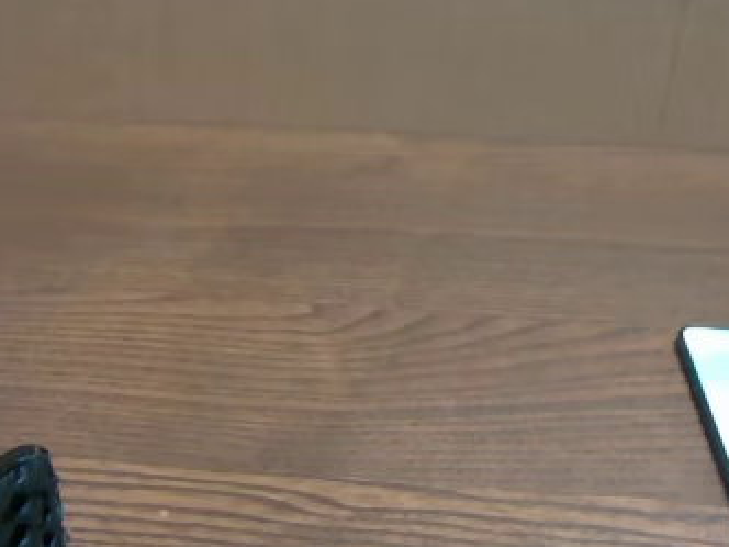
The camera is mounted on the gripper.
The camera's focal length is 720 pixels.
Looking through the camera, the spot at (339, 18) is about 57.7 cm away.
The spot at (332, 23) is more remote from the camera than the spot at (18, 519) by 49.6 cm.
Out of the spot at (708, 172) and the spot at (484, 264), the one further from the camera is the spot at (708, 172).
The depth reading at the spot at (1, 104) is 65.9 cm.
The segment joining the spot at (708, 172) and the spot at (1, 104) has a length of 62.1 cm.
